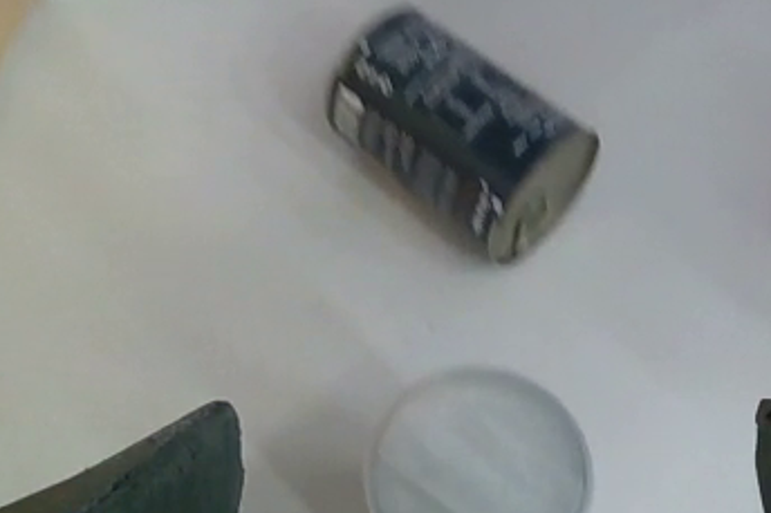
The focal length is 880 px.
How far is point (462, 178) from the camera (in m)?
0.376
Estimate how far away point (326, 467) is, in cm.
37.0
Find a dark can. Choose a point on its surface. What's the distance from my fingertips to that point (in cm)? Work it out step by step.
Where the fingertips would meet: at (495, 428), depth ≈ 14.9 cm
Dark can: at (489, 155), depth ≈ 37.0 cm
Forward = object depth − fingertip depth = 37.0 − 14.9 = 22.1 cm
Right of the fingertips ≈ -0.6 cm
Down from the fingertips ≈ -8.8 cm
Total distance = √(forward² + right² + down²) = √(22.1² + (-0.6)² + (-8.8)²) = 23.8 cm
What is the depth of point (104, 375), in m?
0.379
